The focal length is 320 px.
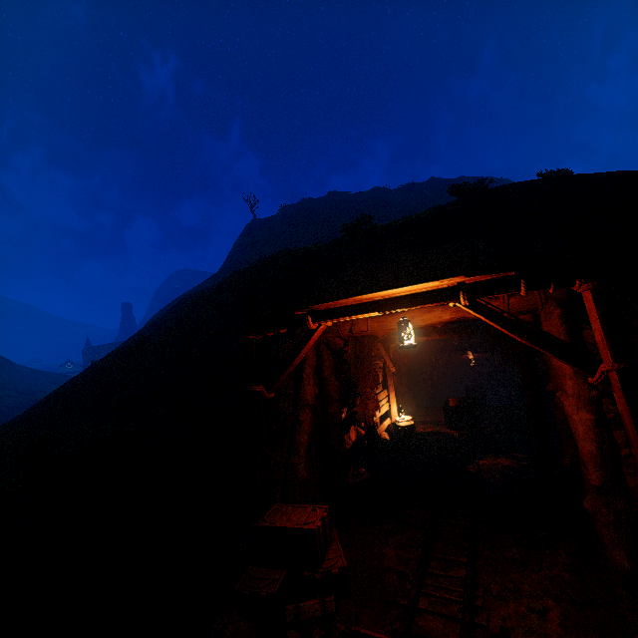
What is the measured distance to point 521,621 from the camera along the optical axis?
4.09 meters

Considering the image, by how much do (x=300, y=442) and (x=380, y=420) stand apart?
667 cm

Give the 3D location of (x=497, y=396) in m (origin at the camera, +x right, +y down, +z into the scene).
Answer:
(21.49, 9.28, 38.31)

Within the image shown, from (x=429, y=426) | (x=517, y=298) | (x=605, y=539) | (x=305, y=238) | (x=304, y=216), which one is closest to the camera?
(x=605, y=539)

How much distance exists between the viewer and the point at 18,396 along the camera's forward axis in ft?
147

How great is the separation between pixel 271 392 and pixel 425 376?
15670 mm

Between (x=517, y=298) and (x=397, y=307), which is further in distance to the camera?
(x=517, y=298)

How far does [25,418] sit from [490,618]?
49.8ft

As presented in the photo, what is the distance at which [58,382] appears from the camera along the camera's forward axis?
204 feet

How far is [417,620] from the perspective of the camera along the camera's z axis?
13.9ft

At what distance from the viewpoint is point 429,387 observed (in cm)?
2070

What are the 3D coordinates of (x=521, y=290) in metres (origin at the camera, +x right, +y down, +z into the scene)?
(2.33, -0.33, 3.67)

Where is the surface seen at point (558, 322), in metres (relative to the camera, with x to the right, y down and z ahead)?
(3.88, 0.06, 5.16)

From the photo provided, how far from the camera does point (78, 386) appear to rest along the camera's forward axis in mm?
11922

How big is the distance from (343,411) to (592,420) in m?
5.82

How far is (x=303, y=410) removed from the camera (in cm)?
679

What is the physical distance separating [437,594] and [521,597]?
3.67ft

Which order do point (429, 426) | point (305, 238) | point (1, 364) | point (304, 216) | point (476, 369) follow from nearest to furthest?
point (429, 426) < point (476, 369) < point (305, 238) < point (304, 216) < point (1, 364)

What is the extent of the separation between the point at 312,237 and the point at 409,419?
84.1 feet

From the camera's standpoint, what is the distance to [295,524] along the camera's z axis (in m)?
5.02

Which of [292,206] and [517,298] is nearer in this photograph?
[517,298]

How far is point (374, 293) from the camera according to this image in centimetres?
475

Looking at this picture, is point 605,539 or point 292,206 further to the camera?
point 292,206
